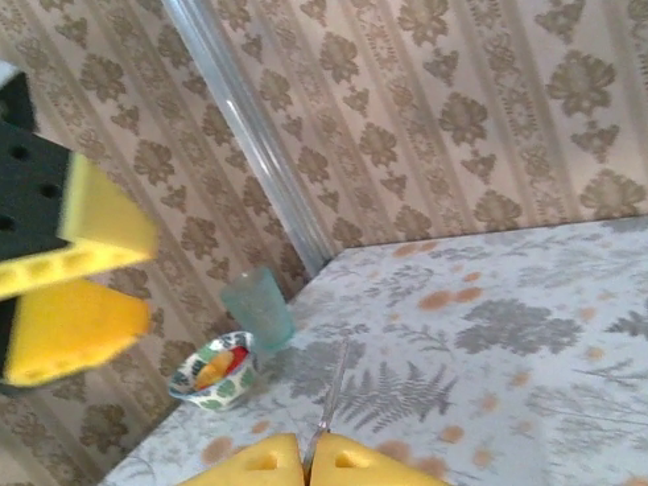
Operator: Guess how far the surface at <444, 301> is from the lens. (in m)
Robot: approximately 0.61 m
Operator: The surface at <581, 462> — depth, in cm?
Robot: approximately 35 cm
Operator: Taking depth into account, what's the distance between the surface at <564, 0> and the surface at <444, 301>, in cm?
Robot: approximately 34 cm
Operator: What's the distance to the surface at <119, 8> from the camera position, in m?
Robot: approximately 0.77 m
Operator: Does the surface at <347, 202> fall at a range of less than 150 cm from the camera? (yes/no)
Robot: yes
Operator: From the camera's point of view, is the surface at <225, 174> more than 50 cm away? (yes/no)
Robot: yes
